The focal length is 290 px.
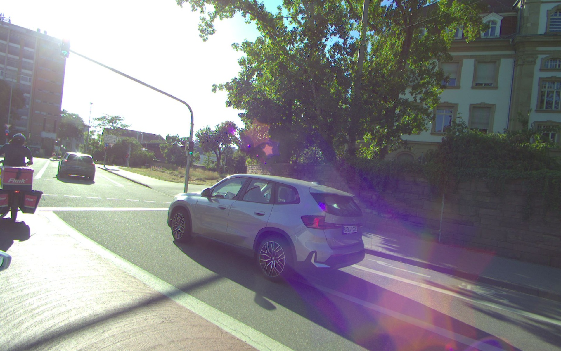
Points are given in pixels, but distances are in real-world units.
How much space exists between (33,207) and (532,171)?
12813 mm

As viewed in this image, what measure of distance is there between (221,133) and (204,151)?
4762 mm

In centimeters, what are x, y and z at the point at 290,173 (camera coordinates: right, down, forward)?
(49, -49, 1552)

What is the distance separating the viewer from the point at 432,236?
31.9 ft

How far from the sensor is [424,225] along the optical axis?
32.6ft

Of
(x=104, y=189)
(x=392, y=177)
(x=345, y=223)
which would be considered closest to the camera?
(x=345, y=223)

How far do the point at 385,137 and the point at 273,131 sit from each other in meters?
6.27

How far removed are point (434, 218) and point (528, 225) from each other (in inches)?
94.4

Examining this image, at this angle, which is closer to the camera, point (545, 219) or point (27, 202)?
point (27, 202)

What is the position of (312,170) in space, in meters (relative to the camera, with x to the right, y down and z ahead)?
(1.49, -0.59, 14.01)

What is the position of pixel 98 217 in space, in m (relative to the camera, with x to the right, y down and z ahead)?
(-4.95, 0.88, 7.80)

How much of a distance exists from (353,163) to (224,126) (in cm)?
4708

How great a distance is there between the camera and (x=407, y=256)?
7.51 meters

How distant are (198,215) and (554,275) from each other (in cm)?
851

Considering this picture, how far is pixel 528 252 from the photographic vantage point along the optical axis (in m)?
8.16

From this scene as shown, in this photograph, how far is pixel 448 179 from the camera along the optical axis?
30.8ft

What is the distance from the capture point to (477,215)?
894 cm

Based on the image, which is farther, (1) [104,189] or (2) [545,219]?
(1) [104,189]

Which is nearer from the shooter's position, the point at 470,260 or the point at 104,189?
the point at 470,260

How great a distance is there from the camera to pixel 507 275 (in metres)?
6.61

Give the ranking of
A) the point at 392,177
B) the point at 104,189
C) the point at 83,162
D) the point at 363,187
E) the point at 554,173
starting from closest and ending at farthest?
the point at 554,173, the point at 392,177, the point at 363,187, the point at 104,189, the point at 83,162

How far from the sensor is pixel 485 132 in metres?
9.75

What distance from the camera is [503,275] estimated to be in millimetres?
6564
